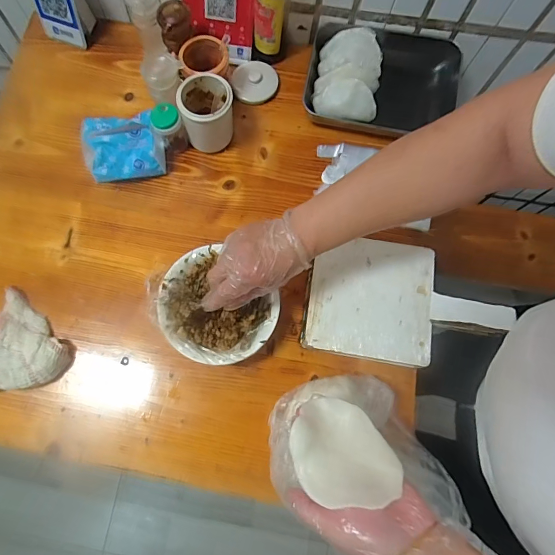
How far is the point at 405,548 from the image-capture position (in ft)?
1.035

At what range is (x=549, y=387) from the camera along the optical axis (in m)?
0.303

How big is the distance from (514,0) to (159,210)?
655 mm

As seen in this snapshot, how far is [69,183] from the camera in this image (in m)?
0.617

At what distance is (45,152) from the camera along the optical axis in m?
0.630

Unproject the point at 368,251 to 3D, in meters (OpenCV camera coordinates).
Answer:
(0.133, -0.038, 0.576)

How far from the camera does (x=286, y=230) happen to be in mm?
436

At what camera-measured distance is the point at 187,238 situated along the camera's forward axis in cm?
61.2

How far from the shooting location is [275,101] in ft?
2.256

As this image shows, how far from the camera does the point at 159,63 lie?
1.831 ft

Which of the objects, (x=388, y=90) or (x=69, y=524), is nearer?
(x=388, y=90)

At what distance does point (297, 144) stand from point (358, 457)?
0.509 metres

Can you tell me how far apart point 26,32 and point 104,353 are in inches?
28.57

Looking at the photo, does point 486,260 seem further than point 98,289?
Yes

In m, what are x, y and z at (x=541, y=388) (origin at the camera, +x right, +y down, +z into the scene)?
(0.204, 0.087, 0.313)

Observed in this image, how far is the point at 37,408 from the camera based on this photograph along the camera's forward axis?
1.718ft

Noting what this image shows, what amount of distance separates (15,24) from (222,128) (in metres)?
0.505

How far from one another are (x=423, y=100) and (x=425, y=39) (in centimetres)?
10.1

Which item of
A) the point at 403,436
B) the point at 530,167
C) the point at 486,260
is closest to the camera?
the point at 530,167

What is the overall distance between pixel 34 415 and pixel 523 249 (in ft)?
3.558

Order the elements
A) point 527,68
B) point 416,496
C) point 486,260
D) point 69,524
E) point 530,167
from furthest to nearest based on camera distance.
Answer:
point 69,524, point 486,260, point 527,68, point 416,496, point 530,167

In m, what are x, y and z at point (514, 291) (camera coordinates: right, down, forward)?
(0.541, 0.033, 0.922)

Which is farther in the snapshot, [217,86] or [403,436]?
[217,86]
